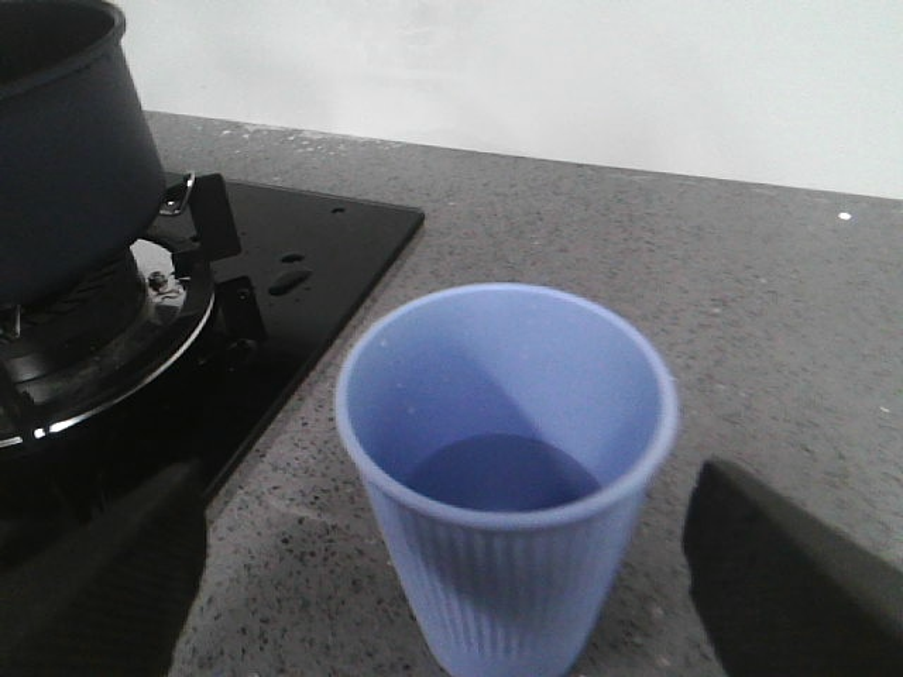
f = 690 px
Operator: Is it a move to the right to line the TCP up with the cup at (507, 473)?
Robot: yes
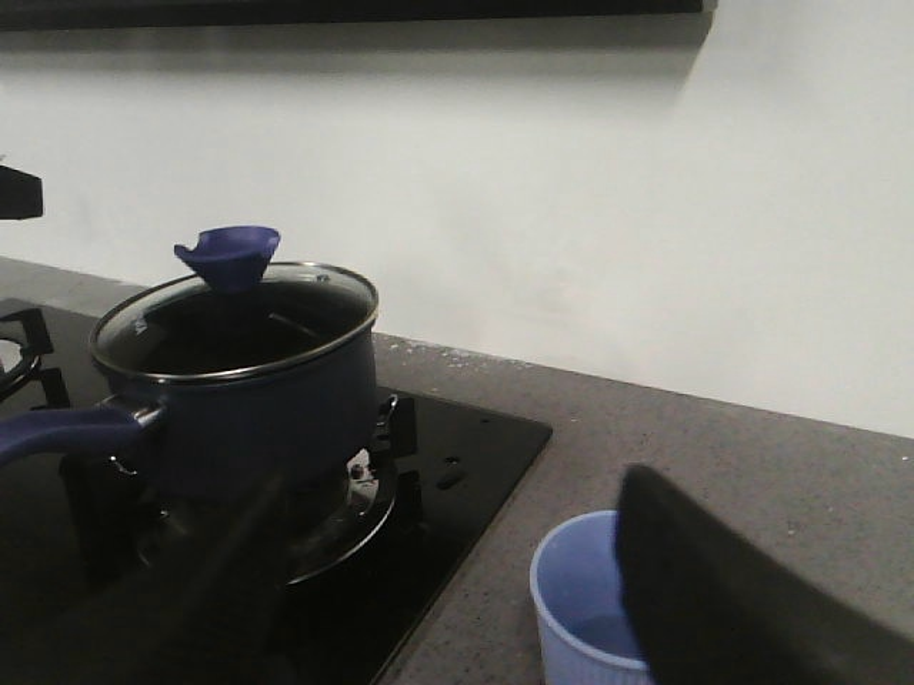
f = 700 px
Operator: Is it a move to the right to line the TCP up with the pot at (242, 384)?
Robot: no
